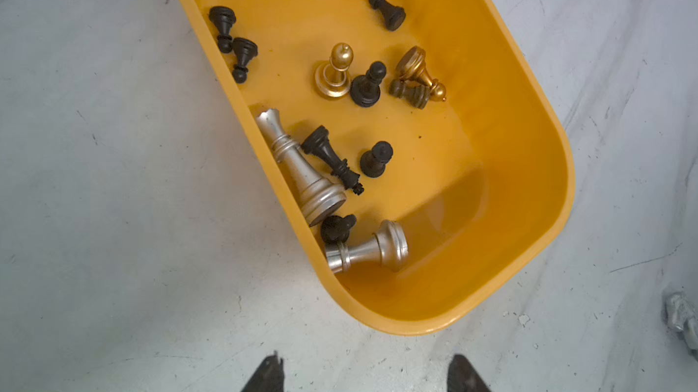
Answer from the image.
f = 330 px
Prompt: Which vertical line of a 3x3 composition grid lies closer to the storage box @ (x=518, y=153): right or left?
Response: right

Prompt: Which side edge of the frame is the storage box @ (x=518, y=153) farthest from: right or left?
Response: left

